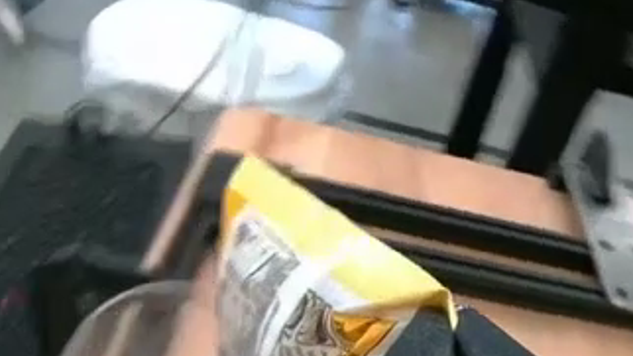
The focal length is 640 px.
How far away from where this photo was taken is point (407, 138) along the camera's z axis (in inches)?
88.17

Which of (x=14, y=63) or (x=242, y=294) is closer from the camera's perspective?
(x=242, y=294)

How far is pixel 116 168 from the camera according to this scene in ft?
3.046

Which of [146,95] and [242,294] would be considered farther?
[146,95]

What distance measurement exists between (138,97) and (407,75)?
1.702 m

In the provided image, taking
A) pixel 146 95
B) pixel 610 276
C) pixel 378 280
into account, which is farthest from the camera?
pixel 146 95

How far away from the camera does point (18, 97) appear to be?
204.2cm

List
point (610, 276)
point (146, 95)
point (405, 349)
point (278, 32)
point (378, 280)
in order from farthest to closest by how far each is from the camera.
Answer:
point (278, 32)
point (146, 95)
point (610, 276)
point (378, 280)
point (405, 349)

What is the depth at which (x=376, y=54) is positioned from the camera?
2.774m

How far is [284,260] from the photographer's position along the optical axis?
126mm

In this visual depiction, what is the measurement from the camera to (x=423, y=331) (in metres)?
0.091

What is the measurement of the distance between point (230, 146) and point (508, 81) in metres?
0.941

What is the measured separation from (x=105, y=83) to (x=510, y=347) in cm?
112.9

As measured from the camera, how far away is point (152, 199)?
2.910 feet

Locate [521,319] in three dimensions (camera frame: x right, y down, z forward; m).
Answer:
(0.146, 0.100, 0.431)

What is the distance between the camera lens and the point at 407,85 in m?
2.580

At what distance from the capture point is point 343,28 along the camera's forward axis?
2.935m

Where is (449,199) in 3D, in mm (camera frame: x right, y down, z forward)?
(113, 18, 528)

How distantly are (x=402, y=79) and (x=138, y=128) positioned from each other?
5.769ft

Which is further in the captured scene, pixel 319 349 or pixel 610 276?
pixel 610 276

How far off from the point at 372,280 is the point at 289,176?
14.98 inches

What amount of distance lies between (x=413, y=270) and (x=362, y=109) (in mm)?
2279

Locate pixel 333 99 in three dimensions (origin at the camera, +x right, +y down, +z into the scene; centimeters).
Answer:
(3.4, -13.9, 116.6)
